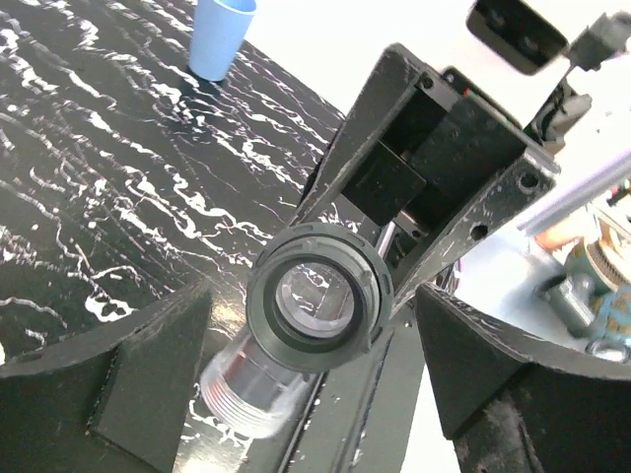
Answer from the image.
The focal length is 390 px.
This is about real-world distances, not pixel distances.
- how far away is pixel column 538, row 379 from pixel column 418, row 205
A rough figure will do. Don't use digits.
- Seven inches
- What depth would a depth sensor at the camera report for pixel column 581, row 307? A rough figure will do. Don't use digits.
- Twenty-seven inches
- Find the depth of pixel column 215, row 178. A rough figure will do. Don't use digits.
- Twenty inches
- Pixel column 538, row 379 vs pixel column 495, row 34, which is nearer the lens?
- Pixel column 538, row 379
